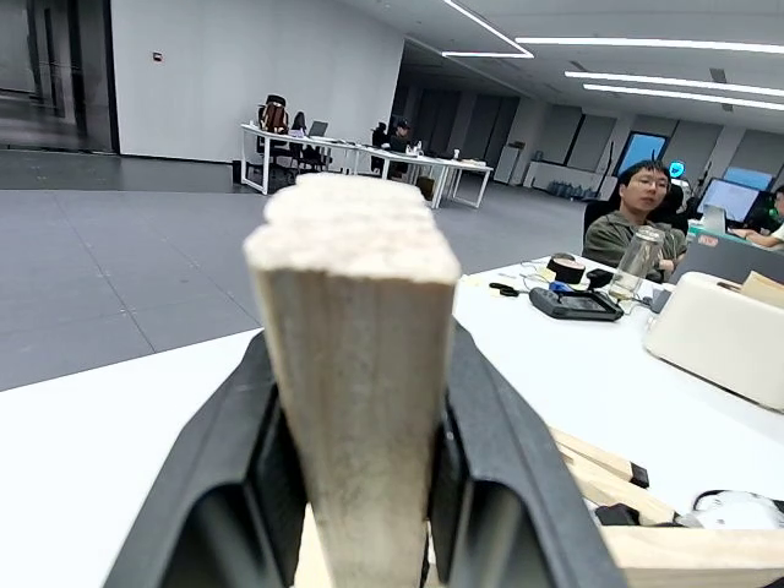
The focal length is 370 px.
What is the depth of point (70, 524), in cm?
28.1
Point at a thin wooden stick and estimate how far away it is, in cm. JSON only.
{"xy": [349, 415], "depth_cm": 5.9}
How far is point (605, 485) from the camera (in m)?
0.38
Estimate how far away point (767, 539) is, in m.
0.16
